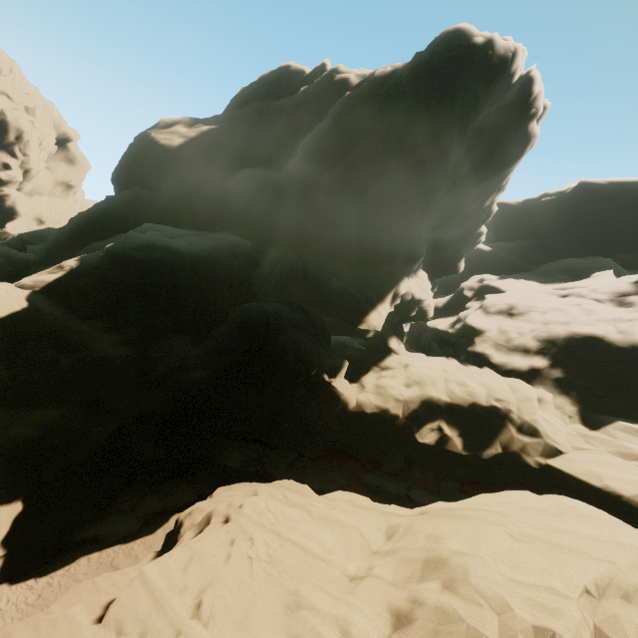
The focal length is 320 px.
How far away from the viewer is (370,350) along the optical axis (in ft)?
88.9

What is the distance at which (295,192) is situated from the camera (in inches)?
1065

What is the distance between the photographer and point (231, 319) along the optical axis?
1973cm

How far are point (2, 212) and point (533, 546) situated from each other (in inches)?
3942

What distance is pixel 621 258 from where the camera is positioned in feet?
138

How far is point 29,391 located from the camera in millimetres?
14430

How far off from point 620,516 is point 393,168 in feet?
81.4

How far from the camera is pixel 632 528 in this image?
21.5 feet

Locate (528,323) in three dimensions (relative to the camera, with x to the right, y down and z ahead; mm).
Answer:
(17494, 374, 26594)

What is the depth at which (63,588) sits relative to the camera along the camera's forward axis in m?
12.3

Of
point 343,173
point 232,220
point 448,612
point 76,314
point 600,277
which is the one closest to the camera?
point 448,612

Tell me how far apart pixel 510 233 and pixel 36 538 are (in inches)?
2558

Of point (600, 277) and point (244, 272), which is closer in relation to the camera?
point (244, 272)

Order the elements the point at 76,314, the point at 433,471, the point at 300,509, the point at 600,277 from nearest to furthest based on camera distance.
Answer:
the point at 300,509, the point at 76,314, the point at 433,471, the point at 600,277

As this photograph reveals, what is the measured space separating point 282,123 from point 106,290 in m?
26.9

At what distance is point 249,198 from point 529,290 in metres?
29.2

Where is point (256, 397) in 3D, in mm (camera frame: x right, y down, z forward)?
(-3815, 4791, 19531)

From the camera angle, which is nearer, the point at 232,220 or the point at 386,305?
the point at 386,305

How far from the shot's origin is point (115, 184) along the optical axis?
36.9 m

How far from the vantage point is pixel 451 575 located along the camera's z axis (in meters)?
5.96

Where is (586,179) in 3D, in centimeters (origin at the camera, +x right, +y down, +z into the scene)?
(3668, -1906, 4372)

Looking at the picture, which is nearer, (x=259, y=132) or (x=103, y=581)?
(x=103, y=581)

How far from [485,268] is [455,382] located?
31.8 meters
